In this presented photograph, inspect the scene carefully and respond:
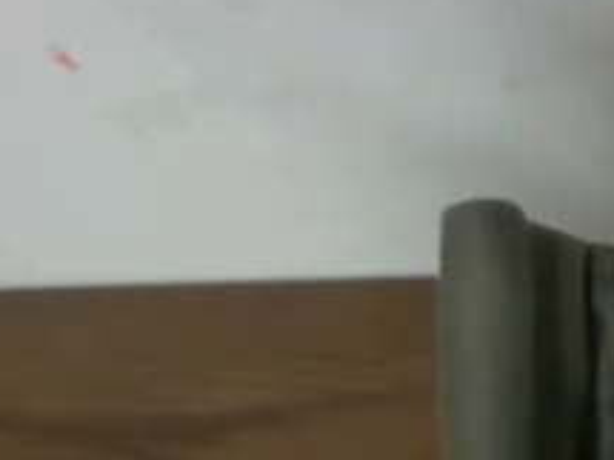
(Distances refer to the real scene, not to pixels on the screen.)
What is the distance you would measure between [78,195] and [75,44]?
108mm

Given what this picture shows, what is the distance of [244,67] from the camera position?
0.373 meters

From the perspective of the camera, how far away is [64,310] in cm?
55.9

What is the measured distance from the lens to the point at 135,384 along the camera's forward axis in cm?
50.9

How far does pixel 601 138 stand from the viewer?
1.167 feet

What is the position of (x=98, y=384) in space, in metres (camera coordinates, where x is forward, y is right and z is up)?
(0.519, -0.106, -0.082)

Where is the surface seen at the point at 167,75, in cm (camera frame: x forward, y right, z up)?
(38.7, -5.1, 6.0)

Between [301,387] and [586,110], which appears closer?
[586,110]

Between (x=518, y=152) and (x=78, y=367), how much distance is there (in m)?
0.279

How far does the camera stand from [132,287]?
0.548 meters

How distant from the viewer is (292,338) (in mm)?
488

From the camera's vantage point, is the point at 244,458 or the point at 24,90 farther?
the point at 244,458

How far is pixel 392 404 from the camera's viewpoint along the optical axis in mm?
443

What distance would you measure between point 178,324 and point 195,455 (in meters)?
0.080

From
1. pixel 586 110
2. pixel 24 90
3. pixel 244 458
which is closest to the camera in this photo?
pixel 586 110

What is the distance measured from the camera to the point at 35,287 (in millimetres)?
569

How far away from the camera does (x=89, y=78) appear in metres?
0.401

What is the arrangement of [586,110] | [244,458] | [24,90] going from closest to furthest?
[586,110] < [24,90] < [244,458]

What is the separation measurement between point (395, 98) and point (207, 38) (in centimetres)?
7.3

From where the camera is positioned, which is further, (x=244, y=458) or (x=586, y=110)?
(x=244, y=458)

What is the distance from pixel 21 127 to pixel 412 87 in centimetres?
18.1

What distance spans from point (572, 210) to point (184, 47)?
172 millimetres

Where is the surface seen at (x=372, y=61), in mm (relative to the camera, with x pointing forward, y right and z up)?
(352, 26, 62)
